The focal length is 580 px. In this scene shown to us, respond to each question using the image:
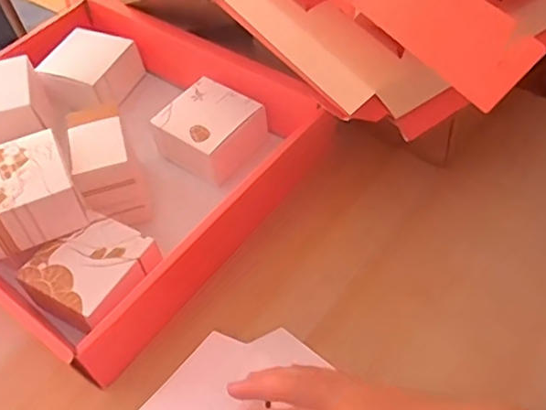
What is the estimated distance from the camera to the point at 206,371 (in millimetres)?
466

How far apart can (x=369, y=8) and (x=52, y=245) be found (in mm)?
328

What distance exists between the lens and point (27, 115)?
1.896ft

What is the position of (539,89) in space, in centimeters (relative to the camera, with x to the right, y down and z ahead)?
(34.2, -14.9, 73.2)

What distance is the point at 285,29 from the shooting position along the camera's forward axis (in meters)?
0.53

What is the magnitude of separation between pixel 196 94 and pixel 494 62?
328 millimetres

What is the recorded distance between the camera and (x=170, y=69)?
668 mm

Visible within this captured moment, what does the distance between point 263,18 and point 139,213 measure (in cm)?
22.2

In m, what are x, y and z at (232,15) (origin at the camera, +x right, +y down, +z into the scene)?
(-0.041, -0.195, 0.593)

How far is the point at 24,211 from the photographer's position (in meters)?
0.47

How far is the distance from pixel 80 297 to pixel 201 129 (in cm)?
20.1

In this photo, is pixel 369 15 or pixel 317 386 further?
pixel 369 15

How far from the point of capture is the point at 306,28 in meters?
0.53

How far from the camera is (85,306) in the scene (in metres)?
0.46

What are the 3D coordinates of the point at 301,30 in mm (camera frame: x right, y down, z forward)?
(26, -157, 518)

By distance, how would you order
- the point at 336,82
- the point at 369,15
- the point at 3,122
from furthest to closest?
the point at 3,122, the point at 336,82, the point at 369,15

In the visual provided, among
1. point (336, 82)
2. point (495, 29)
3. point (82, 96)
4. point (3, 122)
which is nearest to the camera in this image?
point (495, 29)

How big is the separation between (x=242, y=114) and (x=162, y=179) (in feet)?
0.39

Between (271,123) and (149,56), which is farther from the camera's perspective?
(149,56)

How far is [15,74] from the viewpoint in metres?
0.60

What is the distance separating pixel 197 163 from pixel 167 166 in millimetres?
57

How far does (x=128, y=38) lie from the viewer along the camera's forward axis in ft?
2.23

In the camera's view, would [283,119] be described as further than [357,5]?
Yes
